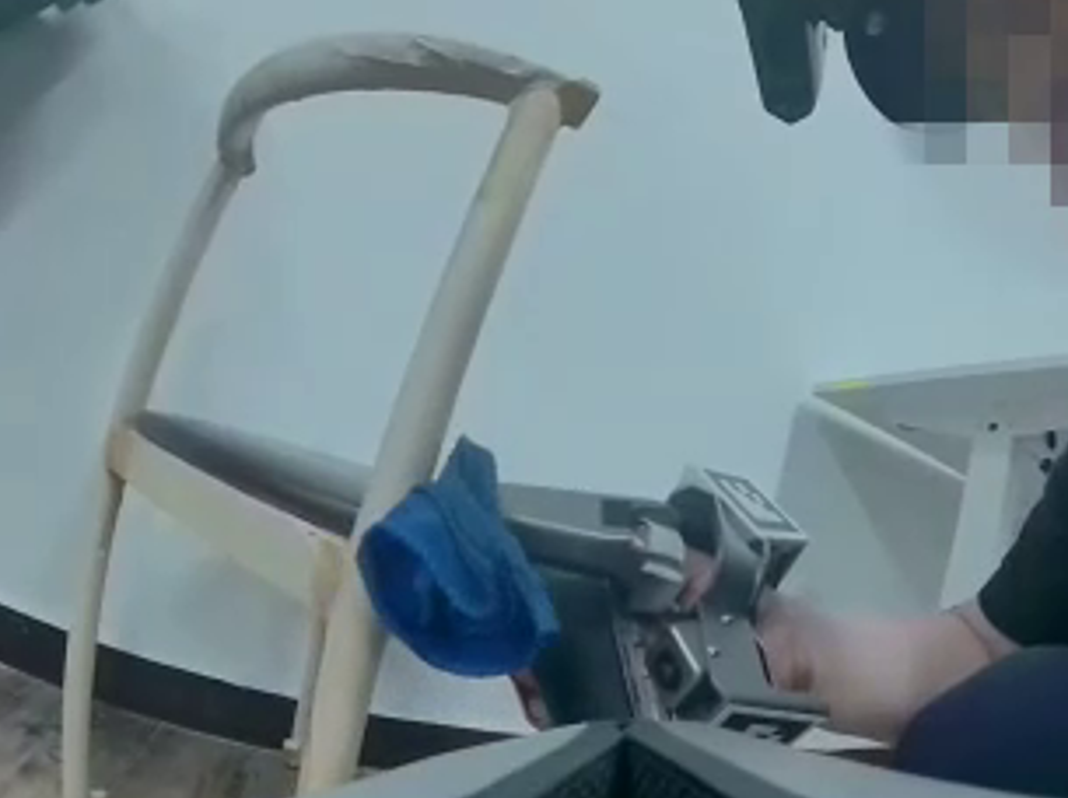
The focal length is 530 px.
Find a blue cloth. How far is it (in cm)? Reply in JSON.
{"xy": [449, 582], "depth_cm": 20.0}
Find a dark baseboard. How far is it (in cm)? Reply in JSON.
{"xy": [194, 701], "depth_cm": 58.3}
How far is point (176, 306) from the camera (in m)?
0.38
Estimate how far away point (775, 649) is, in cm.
24.5
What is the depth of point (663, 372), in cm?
83.0
